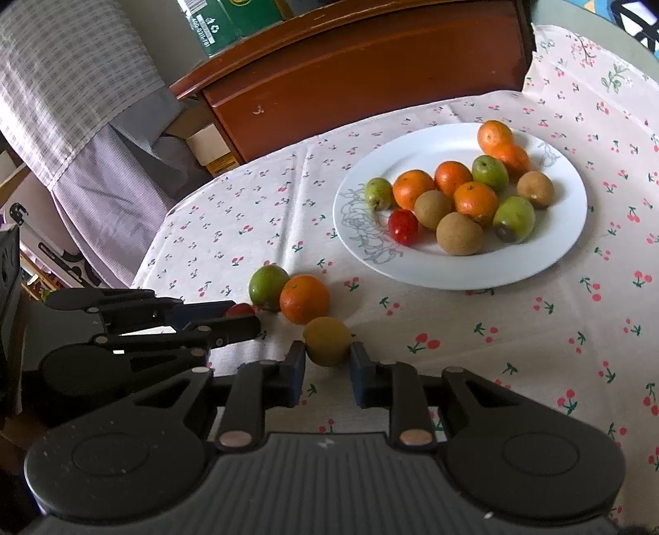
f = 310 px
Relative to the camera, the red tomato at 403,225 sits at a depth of 19.6 centimetres.
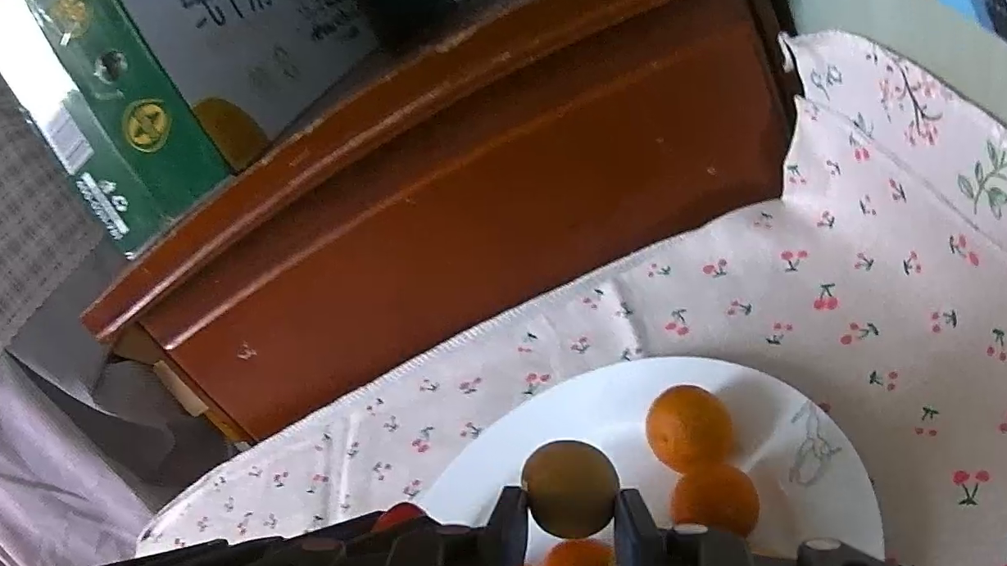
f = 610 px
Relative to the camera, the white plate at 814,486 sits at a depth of 20.4 centimetres.
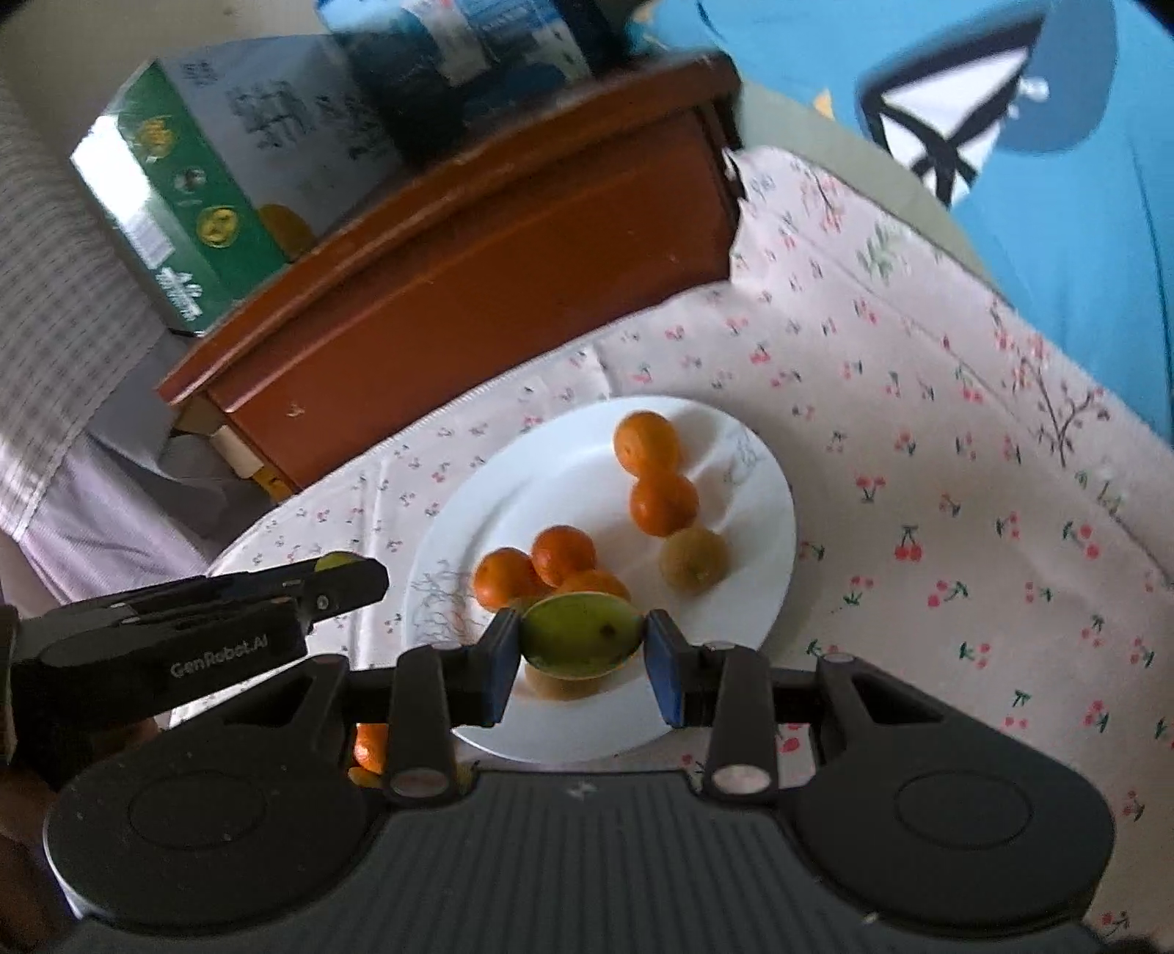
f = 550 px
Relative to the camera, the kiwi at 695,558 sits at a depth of 21.8 centimetres.
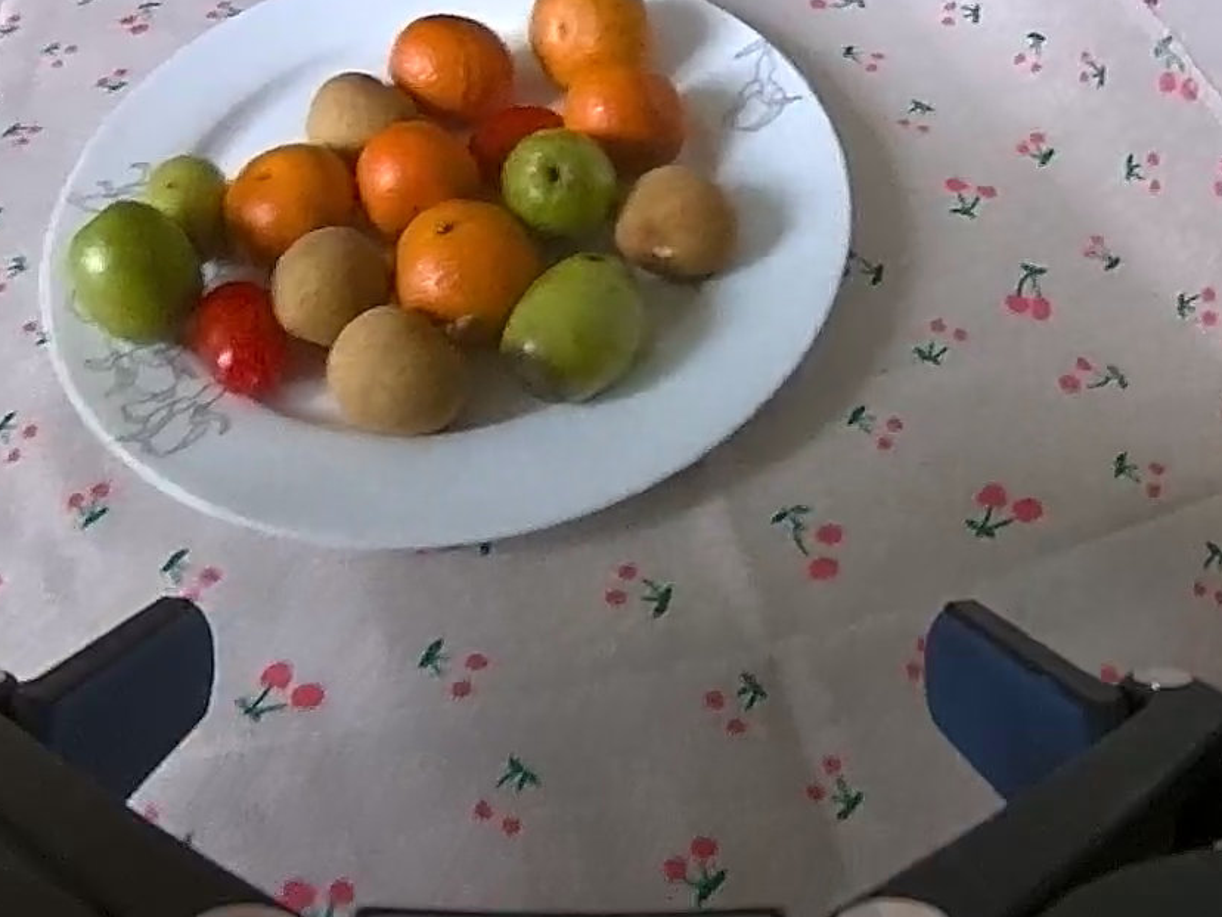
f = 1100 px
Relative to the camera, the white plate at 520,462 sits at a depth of 22.7 centimetres.
